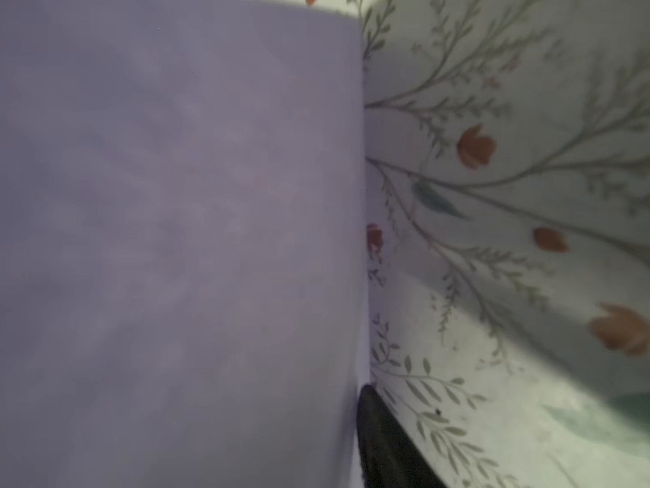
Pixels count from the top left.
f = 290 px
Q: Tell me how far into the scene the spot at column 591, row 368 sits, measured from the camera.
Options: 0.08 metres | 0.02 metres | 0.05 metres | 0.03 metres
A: 0.08 metres
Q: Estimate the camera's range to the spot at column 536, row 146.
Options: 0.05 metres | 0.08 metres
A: 0.08 metres
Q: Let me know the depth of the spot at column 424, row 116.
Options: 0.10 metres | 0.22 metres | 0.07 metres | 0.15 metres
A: 0.10 metres
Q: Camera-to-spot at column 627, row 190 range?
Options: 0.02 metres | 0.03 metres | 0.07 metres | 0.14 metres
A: 0.07 metres
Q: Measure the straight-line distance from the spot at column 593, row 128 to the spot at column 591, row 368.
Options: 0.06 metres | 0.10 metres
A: 0.06 metres
